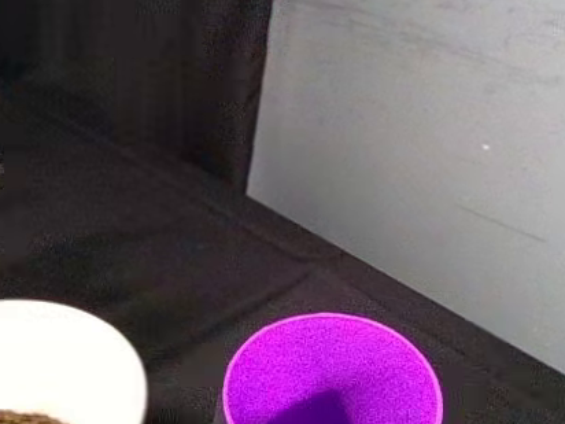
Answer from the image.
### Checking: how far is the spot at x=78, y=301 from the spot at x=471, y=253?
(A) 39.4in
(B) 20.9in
(B)

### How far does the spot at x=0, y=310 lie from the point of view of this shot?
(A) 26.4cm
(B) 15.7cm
(A)

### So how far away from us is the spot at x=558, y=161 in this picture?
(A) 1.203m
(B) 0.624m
(B)

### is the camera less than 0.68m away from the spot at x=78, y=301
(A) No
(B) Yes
(B)

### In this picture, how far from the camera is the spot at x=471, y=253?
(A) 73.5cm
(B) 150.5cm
(A)

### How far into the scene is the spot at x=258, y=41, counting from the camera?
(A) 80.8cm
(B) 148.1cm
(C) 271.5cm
(A)

